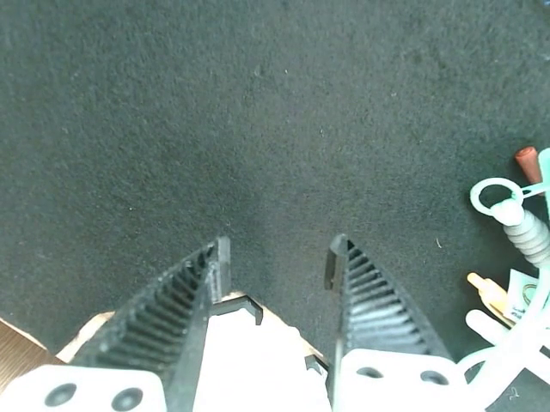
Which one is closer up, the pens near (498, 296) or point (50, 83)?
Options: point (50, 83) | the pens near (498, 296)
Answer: the pens near (498, 296)
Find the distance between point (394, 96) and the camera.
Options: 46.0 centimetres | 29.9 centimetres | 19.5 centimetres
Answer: 19.5 centimetres
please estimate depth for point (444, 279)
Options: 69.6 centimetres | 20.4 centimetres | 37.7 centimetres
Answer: 20.4 centimetres
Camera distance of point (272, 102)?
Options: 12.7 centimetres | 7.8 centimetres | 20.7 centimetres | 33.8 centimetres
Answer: 20.7 centimetres
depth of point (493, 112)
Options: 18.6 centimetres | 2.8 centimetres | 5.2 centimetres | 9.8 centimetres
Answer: 18.6 centimetres
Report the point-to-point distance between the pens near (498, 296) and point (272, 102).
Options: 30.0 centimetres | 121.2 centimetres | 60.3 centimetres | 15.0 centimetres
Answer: 15.0 centimetres
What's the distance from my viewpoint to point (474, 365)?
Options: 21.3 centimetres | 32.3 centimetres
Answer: 21.3 centimetres
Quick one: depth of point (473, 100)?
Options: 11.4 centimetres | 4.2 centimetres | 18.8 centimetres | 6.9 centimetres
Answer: 18.8 centimetres
